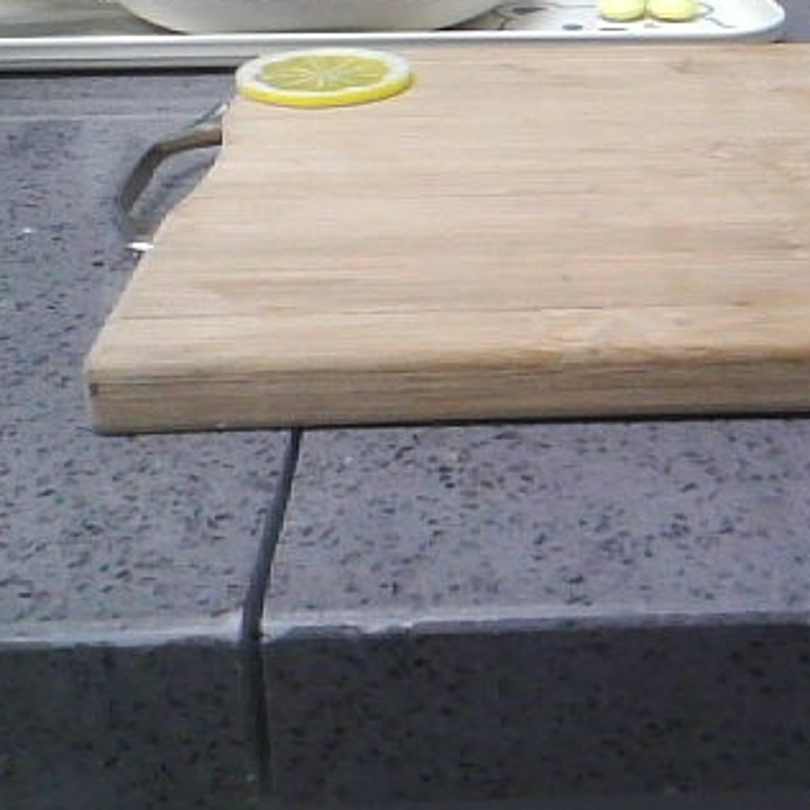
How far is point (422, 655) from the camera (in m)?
0.209
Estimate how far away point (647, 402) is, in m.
0.258
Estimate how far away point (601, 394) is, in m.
0.258
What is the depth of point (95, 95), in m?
0.490
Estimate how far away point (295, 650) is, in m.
0.206
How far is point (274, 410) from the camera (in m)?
0.254
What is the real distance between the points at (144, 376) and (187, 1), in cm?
27.5
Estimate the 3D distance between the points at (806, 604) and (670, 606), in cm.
2.3
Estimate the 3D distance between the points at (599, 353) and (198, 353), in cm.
8.0
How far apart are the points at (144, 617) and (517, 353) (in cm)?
8.8
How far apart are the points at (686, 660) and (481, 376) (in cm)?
7.1
